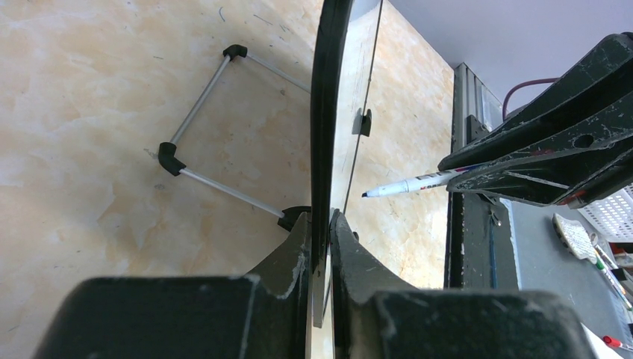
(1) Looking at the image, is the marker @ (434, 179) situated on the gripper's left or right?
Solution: right
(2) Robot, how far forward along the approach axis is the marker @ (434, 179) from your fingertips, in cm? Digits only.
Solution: 5.9
